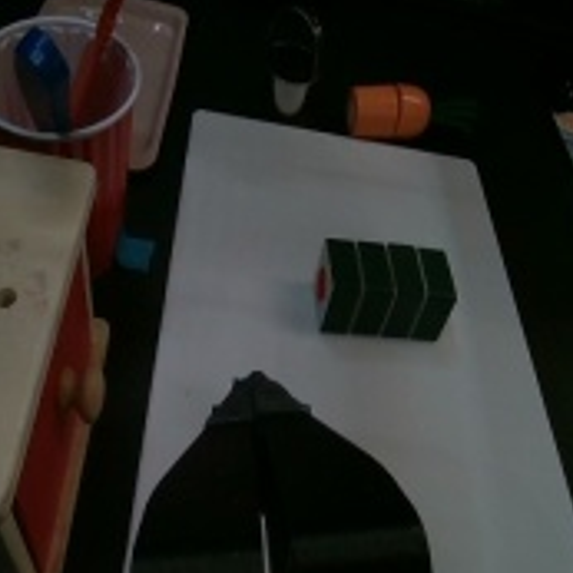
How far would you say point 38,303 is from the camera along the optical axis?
0.743 feet

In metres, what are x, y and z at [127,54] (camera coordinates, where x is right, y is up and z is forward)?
(-0.105, 0.115, 0.333)

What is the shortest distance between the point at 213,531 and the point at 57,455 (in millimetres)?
223

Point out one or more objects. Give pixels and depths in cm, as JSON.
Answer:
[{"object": "white board", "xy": [279, 193], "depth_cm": 45.2}, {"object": "dark green sushi roll", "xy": [385, 286], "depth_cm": 35.2}, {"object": "orange toy", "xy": [395, 110], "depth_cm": 51.1}]

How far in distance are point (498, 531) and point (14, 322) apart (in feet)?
0.939

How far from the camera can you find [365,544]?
0.069 m

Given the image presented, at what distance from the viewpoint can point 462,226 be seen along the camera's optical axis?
0.467 m

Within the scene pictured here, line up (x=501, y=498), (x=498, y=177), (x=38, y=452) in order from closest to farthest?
(x=38, y=452) < (x=501, y=498) < (x=498, y=177)

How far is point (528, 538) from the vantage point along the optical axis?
317mm

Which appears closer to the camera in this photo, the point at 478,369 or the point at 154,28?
the point at 478,369

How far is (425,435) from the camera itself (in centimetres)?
34.3

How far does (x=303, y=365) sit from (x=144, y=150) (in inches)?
8.33

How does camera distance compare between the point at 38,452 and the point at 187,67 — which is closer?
the point at 38,452

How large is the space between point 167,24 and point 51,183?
0.345 m

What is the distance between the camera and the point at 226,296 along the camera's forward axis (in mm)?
381

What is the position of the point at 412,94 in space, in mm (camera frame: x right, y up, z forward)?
(121, 140, 515)

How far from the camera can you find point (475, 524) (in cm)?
31.5

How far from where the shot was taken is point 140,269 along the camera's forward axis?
0.382 metres
